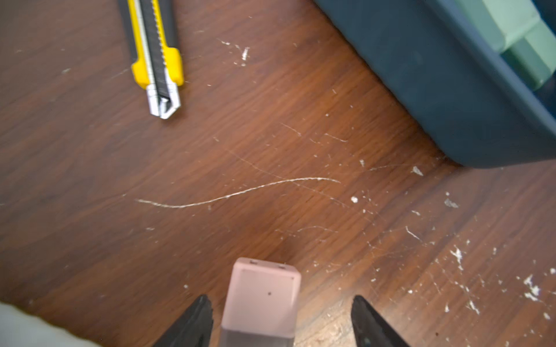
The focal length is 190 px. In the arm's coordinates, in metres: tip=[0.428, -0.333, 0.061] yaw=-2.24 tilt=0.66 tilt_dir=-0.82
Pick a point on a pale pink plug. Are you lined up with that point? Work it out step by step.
Pale pink plug: at (262, 303)
Going straight down, the gripper lands at: (276, 292)
Gap right in the picture: about -0.008 m
Gap up in the picture: about -0.005 m
Picture right, in the arm's axes = (cos(yaw), sin(yaw)) = (cos(-2.24), sin(-2.24)) = (-0.620, -0.784)
Picture up, in the arm's axes = (-sin(yaw), cos(yaw)) = (0.784, -0.620)
Move = gap right * picture right + gap up * picture up = -0.008 * (-0.620, -0.784) + (-0.005) * (0.784, -0.620) = (0.001, 0.009) m
Target = tip + move = (0.428, -0.333) + (0.001, 0.009) = (0.429, -0.324) m
Distance to move = sqrt(0.001^2 + 0.009^2) = 0.009 m
Lined up (within 0.02 m)? 0.009 < 0.02, so yes
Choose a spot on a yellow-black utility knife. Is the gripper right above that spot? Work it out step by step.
Yellow-black utility knife: at (156, 60)
Going straight down, the gripper lands at: (276, 292)
Gap right in the picture: about -0.080 m
Gap up in the picture: about 0.135 m
Picture right, in the arm's axes = (cos(yaw), sin(yaw)) = (cos(-2.24), sin(-2.24)) = (-0.620, -0.784)
Picture up, in the arm's axes = (-sin(yaw), cos(yaw)) = (0.784, -0.620)
Move = gap right * picture right + gap up * picture up = -0.080 * (-0.620, -0.784) + 0.135 * (0.784, -0.620) = (0.155, -0.021) m
Target = tip + move = (0.428, -0.333) + (0.155, -0.021) = (0.583, -0.354) m
Distance to move = sqrt(0.155^2 + (-0.021)^2) = 0.156 m
Lined up (within 0.02 m)? 0.156 >= 0.02, so no
